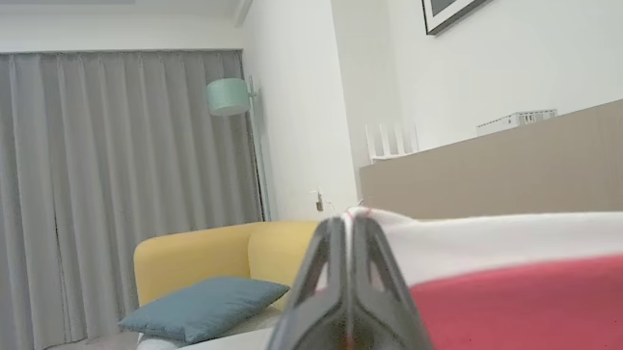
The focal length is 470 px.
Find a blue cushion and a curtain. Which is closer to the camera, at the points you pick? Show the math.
Blue cushion: at (206, 306), depth ≈ 167.4 cm
Curtain: at (17, 209), depth ≈ 318.7 cm
Compare the depths: 167.4 < 318.7
Closer to the camera: blue cushion
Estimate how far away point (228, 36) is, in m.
3.818
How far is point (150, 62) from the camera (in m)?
3.613
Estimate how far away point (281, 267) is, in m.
2.045
